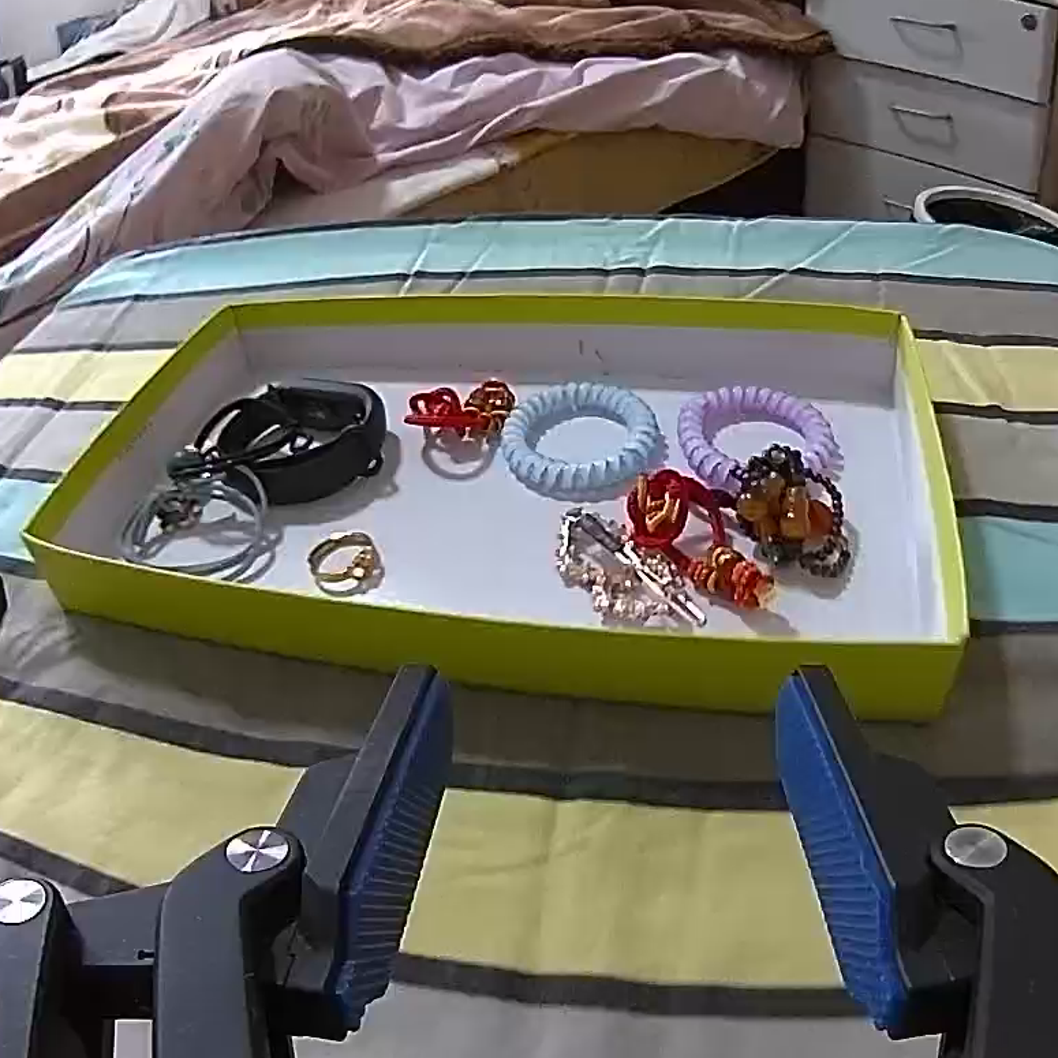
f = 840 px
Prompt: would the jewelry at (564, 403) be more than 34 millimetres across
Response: yes

